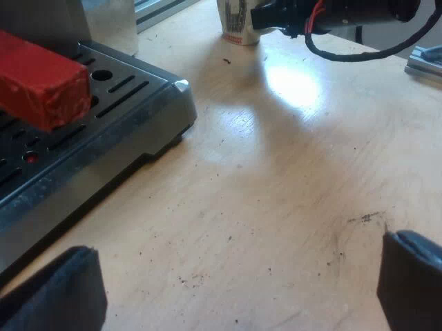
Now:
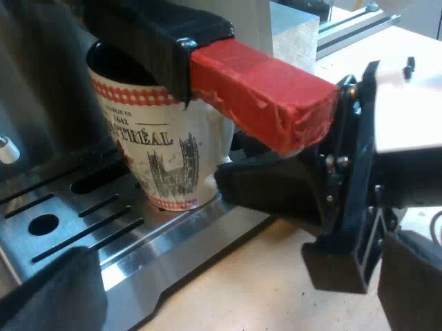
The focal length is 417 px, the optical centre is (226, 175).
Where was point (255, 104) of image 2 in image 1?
[9, 88]
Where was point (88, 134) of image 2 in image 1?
out of view
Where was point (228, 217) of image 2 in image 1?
[53, 197]
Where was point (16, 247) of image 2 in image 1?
out of view
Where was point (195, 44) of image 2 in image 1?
out of view
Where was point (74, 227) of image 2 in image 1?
out of view
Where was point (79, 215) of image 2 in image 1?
out of view
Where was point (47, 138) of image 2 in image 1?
out of view
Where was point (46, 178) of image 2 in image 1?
out of view
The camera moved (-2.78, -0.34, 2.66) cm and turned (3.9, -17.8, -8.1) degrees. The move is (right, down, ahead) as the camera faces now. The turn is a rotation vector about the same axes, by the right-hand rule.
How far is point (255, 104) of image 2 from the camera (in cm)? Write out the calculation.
Match in image 1: (9, 88)
Lens distortion: small
With the camera's turn undone = (9, 88) rotated by (-3.9, 17.8, 8.1) degrees = (167, 106)
Disparity in x = 167 − 255 = -88 px
Pixels from centre = 167 − 226 = -59 px
Depth = (focal length × move right − pixels from centre × move ahead) ÷ disparity = (417 × (-2.78) − (-59) × 2.66) ÷ (-88) = (-1159.26 − (-156.94)) ÷ (-88) = -1002.32 ÷ (-88) = 11.4 cm
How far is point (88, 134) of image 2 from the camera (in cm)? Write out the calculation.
Match in image 1: out of view, so can't triangulate
Depth ≈ 31.5 cm
